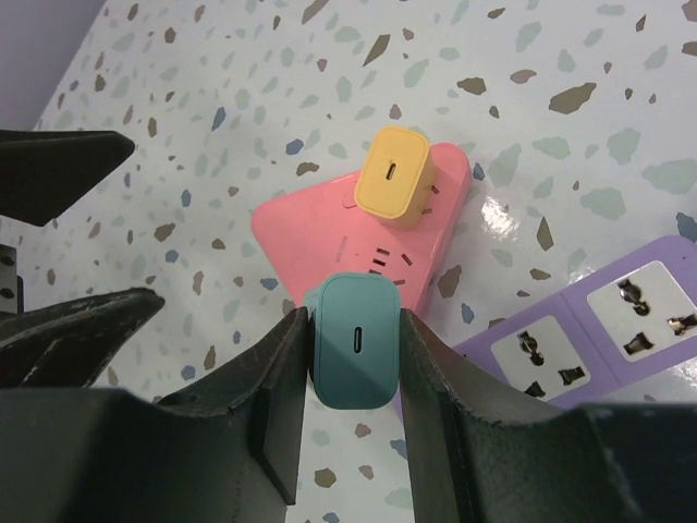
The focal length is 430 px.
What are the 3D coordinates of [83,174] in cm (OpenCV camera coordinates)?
(-13.8, -4.7, 21.3)

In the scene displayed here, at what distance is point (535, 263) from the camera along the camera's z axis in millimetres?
236

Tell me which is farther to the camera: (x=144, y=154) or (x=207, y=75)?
(x=144, y=154)

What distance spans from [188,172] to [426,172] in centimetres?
24.5

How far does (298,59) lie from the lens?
0.33m

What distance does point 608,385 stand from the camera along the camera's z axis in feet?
0.61

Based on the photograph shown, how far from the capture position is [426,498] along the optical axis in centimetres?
8.4

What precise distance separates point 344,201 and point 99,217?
0.987ft

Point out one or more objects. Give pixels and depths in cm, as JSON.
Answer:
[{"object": "teal plug", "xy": [353, 340], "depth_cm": 13.4}, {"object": "purple power strip", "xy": [588, 327], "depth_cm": 19.1}]

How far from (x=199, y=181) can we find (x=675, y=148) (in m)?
0.33

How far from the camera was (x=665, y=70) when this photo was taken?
220mm

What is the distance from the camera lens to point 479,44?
0.27 metres

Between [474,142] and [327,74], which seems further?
[327,74]

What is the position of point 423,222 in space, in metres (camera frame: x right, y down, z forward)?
(0.036, -0.025, 0.235)

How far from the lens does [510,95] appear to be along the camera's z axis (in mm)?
254

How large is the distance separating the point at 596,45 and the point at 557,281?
0.13m

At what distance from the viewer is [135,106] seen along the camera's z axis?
417 mm

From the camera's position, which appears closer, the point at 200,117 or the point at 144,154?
the point at 200,117
